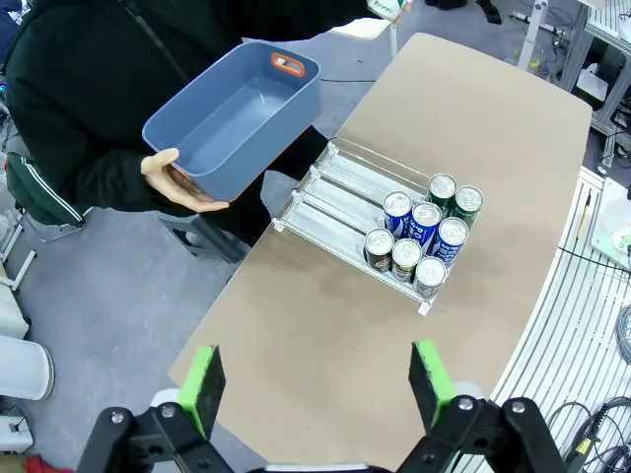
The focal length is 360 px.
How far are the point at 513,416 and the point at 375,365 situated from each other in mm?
602

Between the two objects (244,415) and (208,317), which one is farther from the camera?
(208,317)

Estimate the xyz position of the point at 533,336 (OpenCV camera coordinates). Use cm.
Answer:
(51.8, 23.3, 71.7)

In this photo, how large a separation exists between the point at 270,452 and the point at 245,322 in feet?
0.920

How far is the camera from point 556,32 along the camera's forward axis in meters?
1.972

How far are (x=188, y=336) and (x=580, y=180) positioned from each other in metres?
1.769

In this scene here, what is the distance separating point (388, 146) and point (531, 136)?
0.377 m

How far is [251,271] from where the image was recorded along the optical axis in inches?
30.28

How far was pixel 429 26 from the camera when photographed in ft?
7.199

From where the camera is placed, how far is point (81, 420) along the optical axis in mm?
1566

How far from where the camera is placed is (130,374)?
163.1cm

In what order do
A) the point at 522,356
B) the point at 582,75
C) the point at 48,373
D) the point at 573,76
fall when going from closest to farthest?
the point at 522,356 → the point at 573,76 → the point at 582,75 → the point at 48,373

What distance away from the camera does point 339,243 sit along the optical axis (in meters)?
0.747

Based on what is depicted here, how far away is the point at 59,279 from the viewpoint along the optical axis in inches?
76.95

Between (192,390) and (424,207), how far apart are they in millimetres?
552

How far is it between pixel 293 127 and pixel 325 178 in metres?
0.259

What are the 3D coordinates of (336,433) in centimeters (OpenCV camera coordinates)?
(3.8, 37.4, 61.4)

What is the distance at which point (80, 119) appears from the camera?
518 mm

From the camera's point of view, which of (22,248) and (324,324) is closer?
(324,324)

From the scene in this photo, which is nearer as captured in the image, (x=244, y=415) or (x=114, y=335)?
(x=244, y=415)

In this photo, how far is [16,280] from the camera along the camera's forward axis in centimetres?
196.4

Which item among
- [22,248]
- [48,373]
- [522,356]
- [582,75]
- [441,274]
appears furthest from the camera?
[22,248]

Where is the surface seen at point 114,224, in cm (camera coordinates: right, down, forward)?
(-129.1, -9.4, 201.4)
